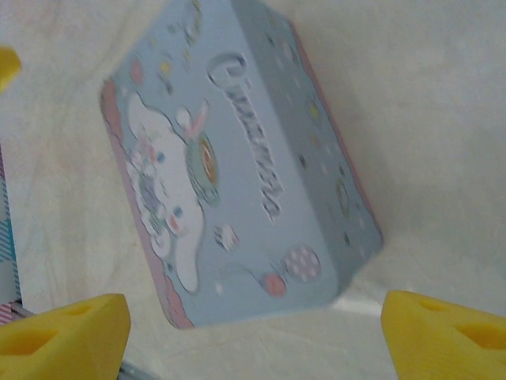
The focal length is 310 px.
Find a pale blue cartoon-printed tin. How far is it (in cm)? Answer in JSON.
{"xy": [257, 226], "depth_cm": 14.7}
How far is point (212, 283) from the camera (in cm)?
17.0
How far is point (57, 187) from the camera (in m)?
0.458
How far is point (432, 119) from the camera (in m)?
0.164
